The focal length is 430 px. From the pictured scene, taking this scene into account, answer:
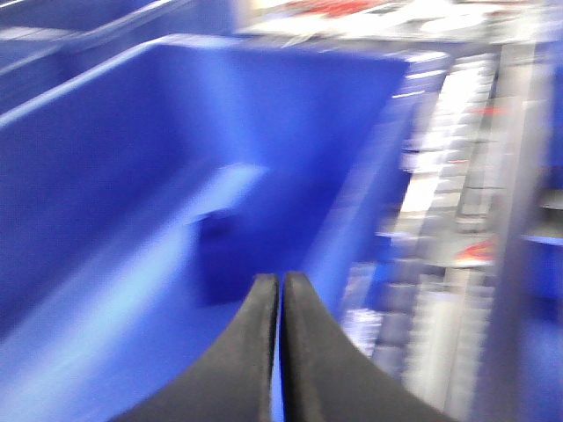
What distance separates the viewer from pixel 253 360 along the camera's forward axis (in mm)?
81

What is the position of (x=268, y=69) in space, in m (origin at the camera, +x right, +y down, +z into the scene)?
(-0.014, -0.147, 0.499)

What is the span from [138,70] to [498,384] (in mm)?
482

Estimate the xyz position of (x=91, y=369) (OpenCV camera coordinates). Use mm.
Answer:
(-160, 144, 369)

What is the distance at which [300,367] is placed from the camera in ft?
0.260

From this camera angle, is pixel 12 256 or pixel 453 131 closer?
pixel 12 256

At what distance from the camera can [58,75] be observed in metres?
0.606

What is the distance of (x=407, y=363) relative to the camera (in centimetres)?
36.5

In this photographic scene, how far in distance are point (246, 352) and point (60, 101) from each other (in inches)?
16.84

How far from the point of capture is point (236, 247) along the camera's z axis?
1.248ft

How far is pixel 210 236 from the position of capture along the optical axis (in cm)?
37.9

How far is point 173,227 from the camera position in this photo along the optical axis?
51.3 centimetres

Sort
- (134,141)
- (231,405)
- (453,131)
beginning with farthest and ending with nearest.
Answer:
(453,131) > (134,141) > (231,405)

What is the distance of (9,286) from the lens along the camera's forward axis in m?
0.419

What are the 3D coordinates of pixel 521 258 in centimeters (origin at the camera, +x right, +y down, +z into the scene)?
(22.7, 5.7, 41.6)

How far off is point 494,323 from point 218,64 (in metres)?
0.397

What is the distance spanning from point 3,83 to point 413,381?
556mm

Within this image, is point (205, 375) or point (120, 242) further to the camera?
point (120, 242)

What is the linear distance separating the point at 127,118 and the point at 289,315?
0.470 m

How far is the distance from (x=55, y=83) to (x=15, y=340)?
1.191 ft

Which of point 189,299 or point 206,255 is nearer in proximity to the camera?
point 206,255

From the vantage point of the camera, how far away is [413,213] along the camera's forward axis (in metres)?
0.514

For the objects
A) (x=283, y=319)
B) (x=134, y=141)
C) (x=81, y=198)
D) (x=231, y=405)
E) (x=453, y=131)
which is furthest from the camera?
(x=453, y=131)
